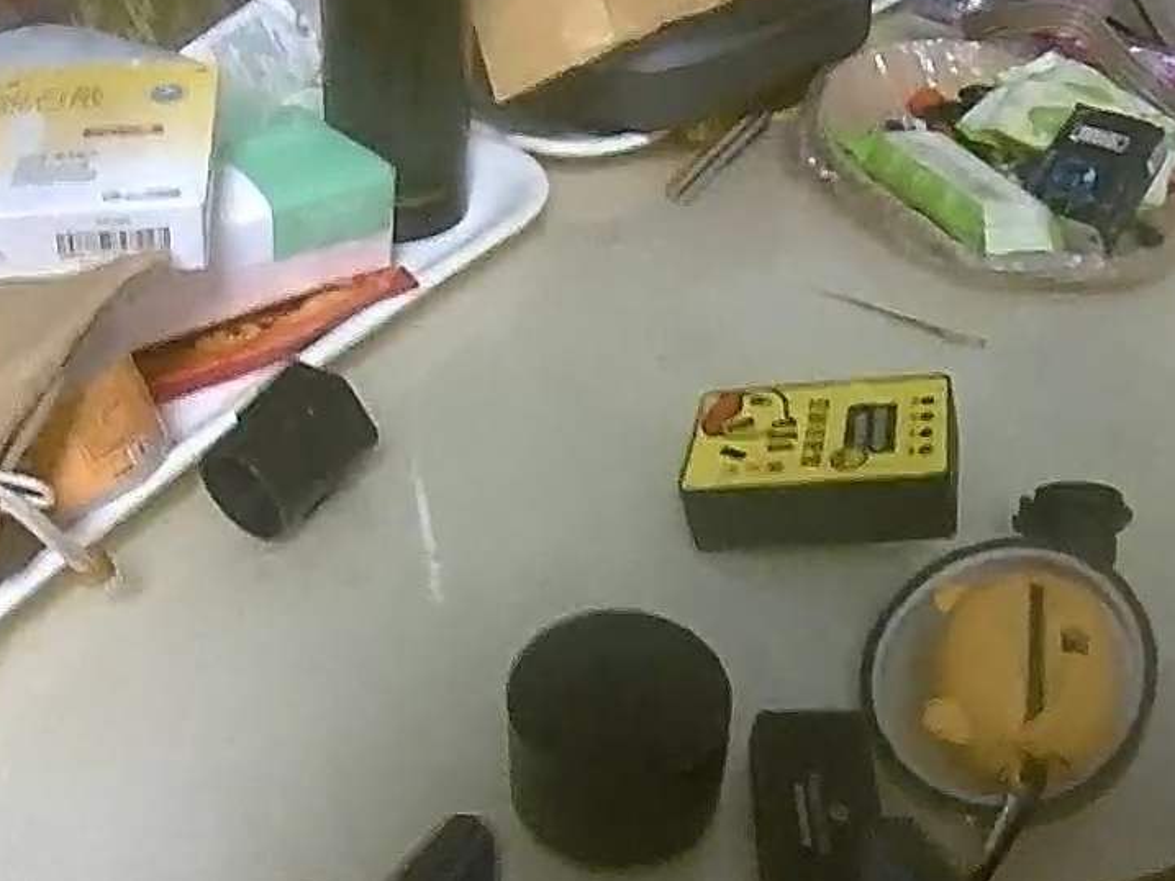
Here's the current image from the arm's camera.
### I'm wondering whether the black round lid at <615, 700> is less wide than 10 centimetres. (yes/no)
yes

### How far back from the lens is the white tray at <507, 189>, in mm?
Roughly 535 millimetres from the viewpoint.

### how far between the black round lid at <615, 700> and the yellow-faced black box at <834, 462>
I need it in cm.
Close to 11.8 centimetres.

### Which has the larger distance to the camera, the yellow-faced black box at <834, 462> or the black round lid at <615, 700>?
I'd go with the yellow-faced black box.

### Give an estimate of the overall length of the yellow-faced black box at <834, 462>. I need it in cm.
It comes to about 8.7 centimetres.

